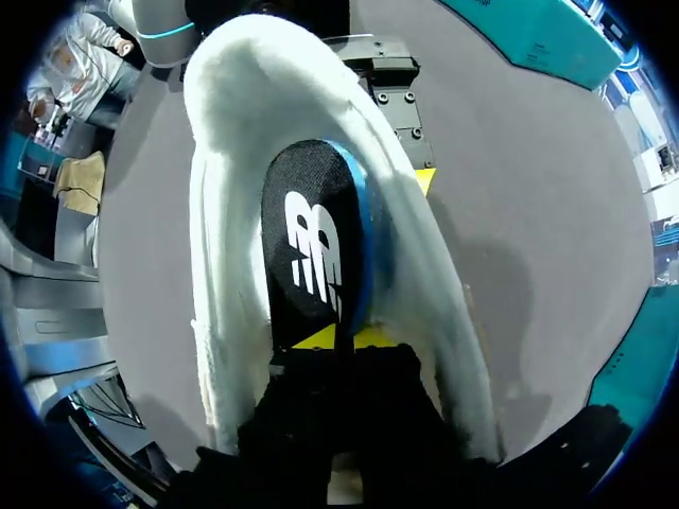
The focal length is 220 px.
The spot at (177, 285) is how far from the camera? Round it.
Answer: 15 cm
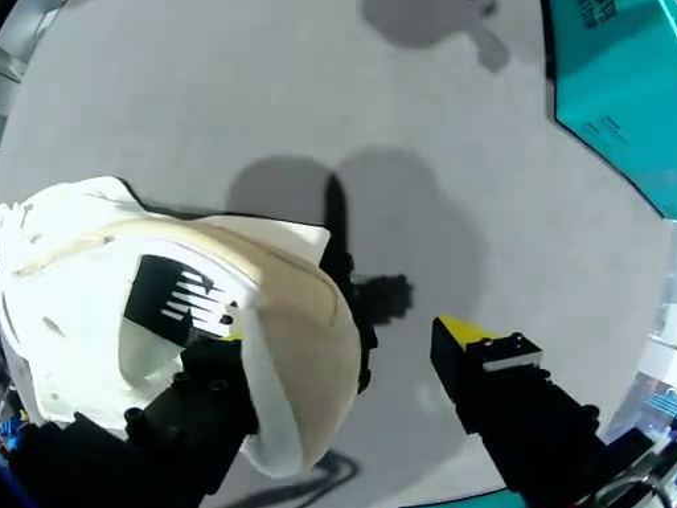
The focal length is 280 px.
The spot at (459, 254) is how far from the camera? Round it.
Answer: 17 cm
